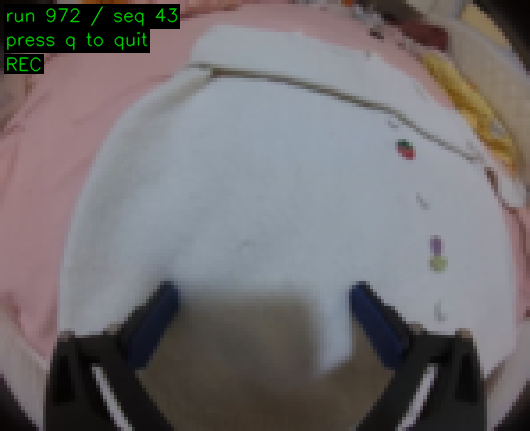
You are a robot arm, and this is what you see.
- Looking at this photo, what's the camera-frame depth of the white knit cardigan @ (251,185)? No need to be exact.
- 5 in
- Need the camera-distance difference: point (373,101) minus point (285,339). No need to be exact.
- 4 in
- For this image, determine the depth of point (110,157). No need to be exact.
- 4 in
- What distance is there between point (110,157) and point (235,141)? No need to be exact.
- 3 in
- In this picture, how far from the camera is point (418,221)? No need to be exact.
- 5 in
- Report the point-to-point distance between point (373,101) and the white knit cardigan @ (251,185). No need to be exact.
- 7 in
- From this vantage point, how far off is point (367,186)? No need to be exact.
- 5 in
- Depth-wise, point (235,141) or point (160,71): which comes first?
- Point (235,141)
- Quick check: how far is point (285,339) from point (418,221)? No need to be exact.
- 5 in
